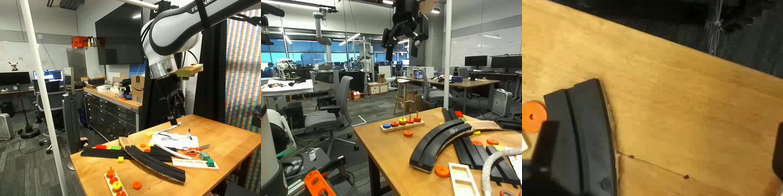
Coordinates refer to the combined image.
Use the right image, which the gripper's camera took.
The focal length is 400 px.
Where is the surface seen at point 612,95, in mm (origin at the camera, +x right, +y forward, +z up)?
(-48, 478, 3)

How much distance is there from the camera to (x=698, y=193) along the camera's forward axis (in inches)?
19.30

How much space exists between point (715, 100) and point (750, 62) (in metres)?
0.858

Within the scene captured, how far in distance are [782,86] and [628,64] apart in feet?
0.583

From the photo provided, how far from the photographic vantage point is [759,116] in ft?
1.598

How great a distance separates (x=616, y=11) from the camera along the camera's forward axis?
1214 millimetres

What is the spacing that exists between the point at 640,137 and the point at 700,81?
96 millimetres

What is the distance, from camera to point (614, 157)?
1.482 feet

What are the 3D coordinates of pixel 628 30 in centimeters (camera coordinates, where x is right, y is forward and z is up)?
(-2.9, 47.3, 8.0)

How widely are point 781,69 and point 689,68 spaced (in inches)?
35.59

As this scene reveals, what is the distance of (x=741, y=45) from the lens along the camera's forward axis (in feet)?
4.264

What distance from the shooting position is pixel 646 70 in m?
0.478

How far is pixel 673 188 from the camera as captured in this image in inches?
19.24

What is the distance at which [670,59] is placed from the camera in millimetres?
478

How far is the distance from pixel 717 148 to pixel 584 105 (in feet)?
0.538

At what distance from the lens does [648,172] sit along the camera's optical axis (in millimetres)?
486

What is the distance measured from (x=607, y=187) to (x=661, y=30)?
2.835ft

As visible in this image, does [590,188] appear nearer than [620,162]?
Yes

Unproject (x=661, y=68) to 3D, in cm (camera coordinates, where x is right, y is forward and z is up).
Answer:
(1.0, 47.8, 3.5)

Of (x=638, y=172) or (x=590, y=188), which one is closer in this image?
(x=590, y=188)
